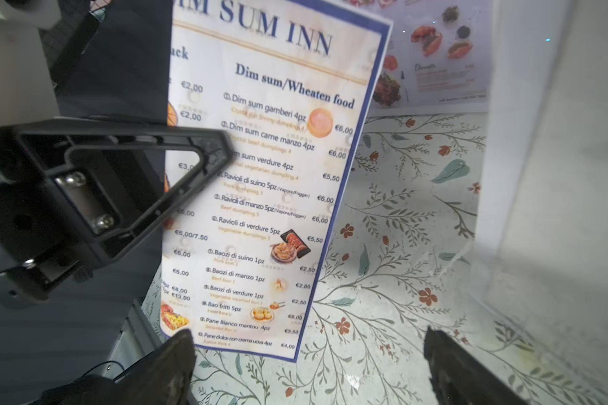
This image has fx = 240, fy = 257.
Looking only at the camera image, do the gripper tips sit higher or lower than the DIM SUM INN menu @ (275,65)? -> lower
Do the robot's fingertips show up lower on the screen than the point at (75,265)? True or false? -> true
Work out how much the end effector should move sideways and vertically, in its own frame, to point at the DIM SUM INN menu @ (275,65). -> 2.0 centimetres to the left, 9.4 centimetres up
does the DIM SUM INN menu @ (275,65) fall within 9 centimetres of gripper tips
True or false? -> false
